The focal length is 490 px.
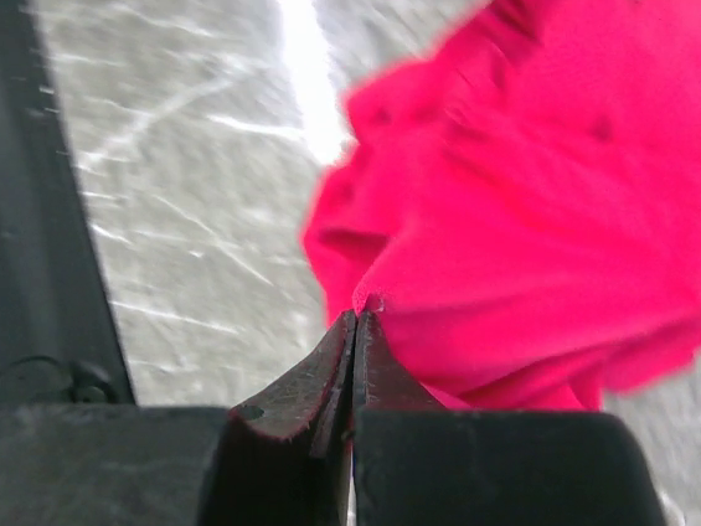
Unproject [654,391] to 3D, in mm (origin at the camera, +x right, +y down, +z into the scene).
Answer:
(162, 69, 250)

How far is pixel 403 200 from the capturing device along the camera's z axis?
0.218 metres

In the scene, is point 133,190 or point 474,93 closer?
point 474,93

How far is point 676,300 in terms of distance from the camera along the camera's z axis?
18.0 cm

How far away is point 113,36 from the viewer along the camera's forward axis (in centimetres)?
31.3

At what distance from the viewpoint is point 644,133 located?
184mm

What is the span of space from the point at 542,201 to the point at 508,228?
17 millimetres

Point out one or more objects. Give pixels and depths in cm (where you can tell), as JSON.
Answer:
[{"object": "t-shirt", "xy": [552, 205], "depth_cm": 18.7}, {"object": "taut point", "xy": [372, 300]}]

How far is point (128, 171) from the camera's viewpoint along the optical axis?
321 mm

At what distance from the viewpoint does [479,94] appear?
7.97 inches

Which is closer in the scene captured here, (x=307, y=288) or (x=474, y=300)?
(x=474, y=300)

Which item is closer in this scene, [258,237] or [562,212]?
[562,212]

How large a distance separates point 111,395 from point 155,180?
151mm

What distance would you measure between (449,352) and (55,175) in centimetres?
29.2

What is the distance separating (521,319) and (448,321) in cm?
3.0

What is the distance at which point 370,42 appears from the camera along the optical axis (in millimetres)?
271

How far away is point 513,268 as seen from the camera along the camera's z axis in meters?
0.189

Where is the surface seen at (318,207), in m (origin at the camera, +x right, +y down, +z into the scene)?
(-0.017, -0.030, 0.269)
